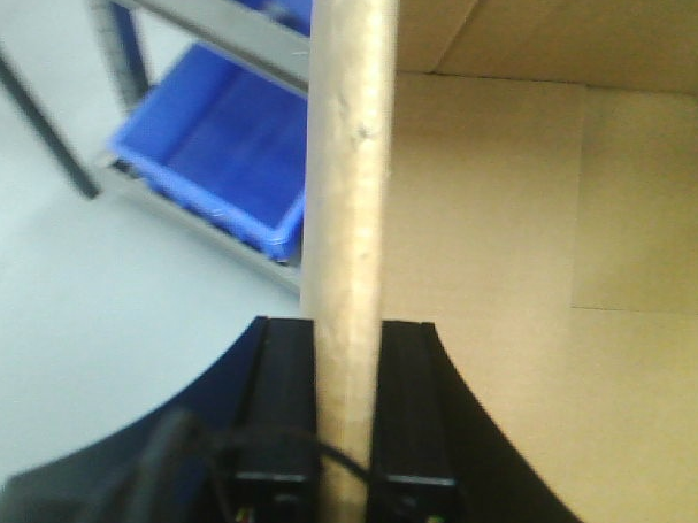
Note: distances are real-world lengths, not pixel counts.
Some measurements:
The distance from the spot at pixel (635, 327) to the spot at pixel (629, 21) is 17.1cm.
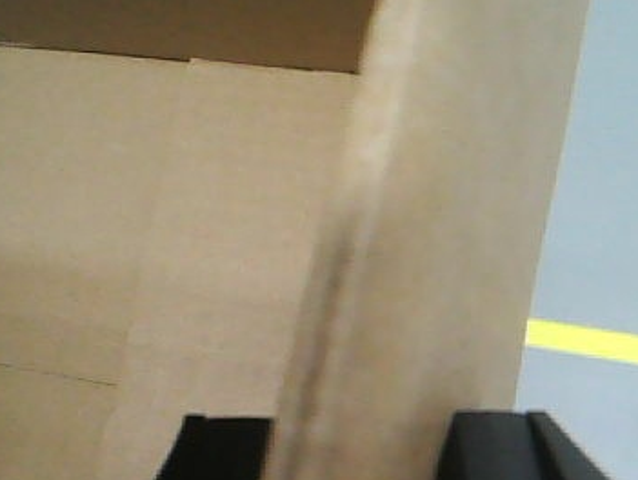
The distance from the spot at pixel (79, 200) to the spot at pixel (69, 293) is 3.8cm.
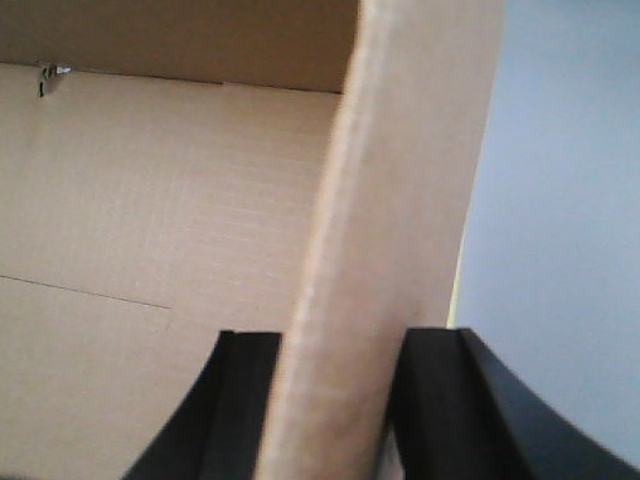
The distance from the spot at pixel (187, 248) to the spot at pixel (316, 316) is 28.4cm.
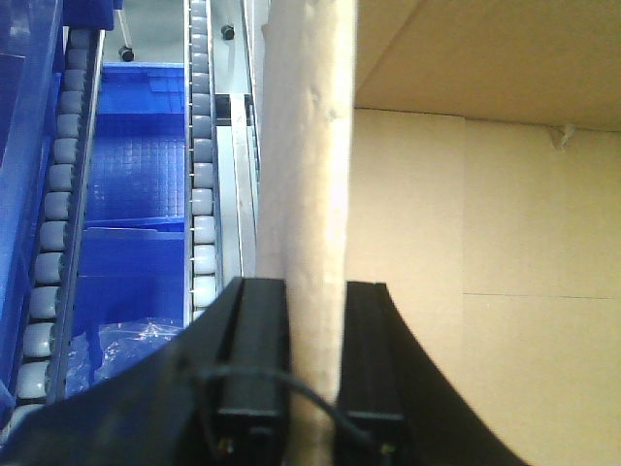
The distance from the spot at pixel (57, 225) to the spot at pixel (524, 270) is 43.9cm.
